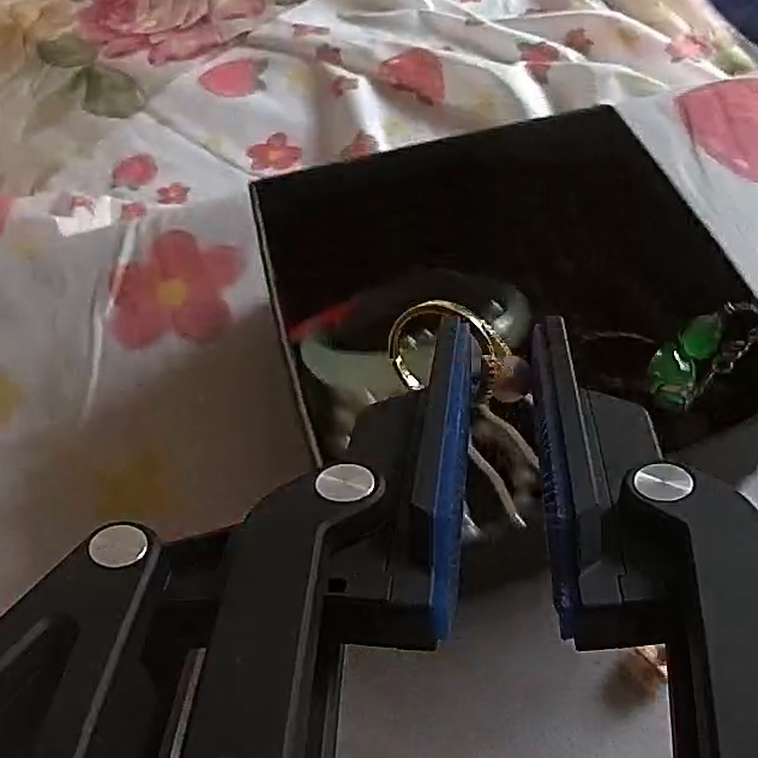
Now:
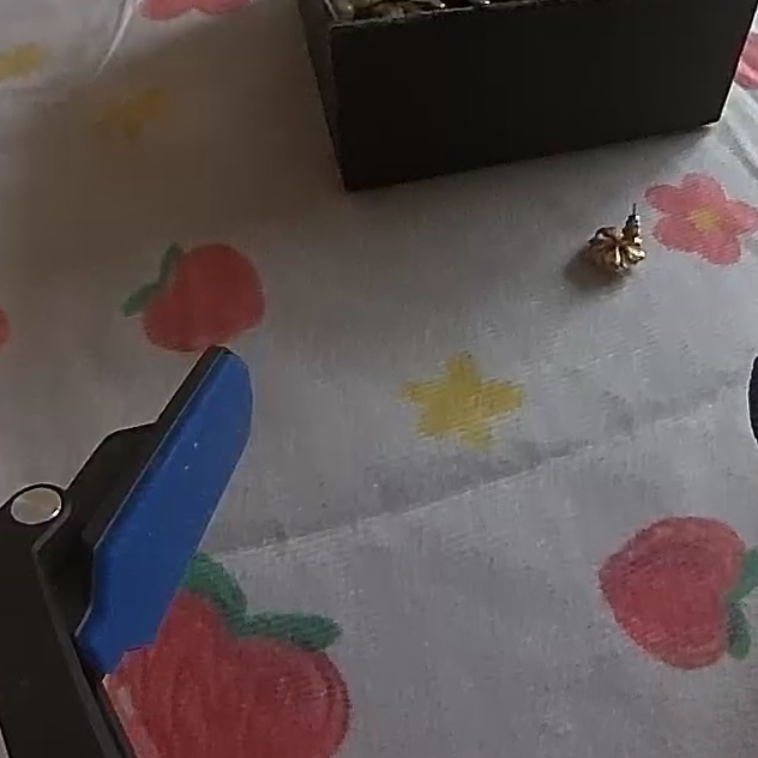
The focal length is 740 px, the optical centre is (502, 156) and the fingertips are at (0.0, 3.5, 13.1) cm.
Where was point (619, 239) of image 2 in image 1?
[651, 659]
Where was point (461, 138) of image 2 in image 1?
[491, 579]
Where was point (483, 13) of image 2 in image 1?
[515, 534]
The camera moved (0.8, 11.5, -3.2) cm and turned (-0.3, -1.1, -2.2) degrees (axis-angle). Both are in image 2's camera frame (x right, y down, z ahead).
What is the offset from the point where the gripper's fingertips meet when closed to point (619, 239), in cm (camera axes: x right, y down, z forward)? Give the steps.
Same point in image 1: (651, 659)
Lens distortion: too large to triangulate
Depth ≈ 19.7 cm
Right of the camera = (x - centre x) × depth / focal length = (619 - 502) × 19.7 / 740 = 3.1 cm
Down from the camera = (y - centre y) × depth / focal length = (239 - 156) × 19.7 / 740 = 2.2 cm
From the fingertips = (right, down, depth) - fingertips = (3.1, 2.2, 19.7) - (0.0, 3.5, 13.1) = (3.1, -1.3, 6.6) cm
Between the fingers? no
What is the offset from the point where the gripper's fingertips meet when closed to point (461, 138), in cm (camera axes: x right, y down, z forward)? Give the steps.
Same point in image 1: (491, 579)
Lens distortion: too large to triangulate
Depth ≈ 20.6 cm
Right of the camera = (x - centre x) × depth / focal length = (461 - 502) × 20.6 / 740 = -1.1 cm
Down from the camera = (y - centre y) × depth / focal length = (138 - 156) × 20.6 / 740 = -0.5 cm
From the fingertips = (right, down, depth) - fingertips = (-1.1, -0.5, 20.6) - (0.0, 3.5, 13.1) = (-1.1, -4.0, 7.5) cm
Between the fingers? no
